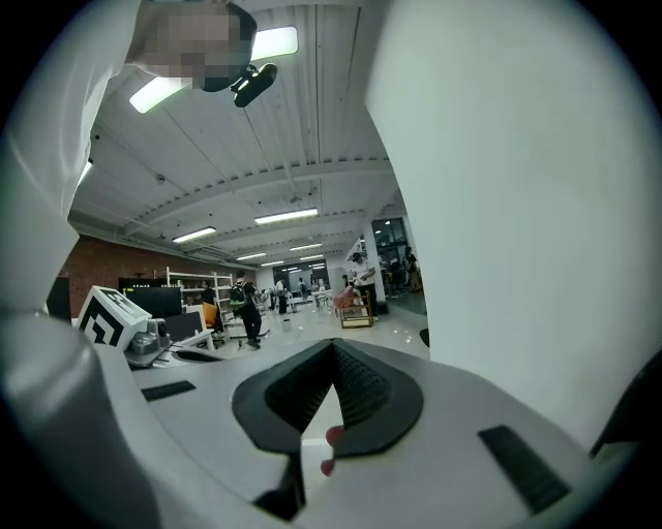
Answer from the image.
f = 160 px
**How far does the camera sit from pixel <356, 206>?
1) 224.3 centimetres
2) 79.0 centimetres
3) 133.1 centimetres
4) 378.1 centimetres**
4) 378.1 centimetres

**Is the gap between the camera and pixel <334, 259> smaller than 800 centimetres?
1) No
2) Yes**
2) Yes

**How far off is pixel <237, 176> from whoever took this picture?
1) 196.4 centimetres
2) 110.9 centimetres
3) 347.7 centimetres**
1) 196.4 centimetres

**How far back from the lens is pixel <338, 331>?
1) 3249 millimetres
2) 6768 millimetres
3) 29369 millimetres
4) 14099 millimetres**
1) 3249 millimetres

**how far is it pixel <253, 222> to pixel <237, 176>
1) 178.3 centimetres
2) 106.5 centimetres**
1) 178.3 centimetres

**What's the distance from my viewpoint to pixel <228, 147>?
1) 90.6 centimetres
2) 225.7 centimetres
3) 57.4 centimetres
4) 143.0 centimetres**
4) 143.0 centimetres

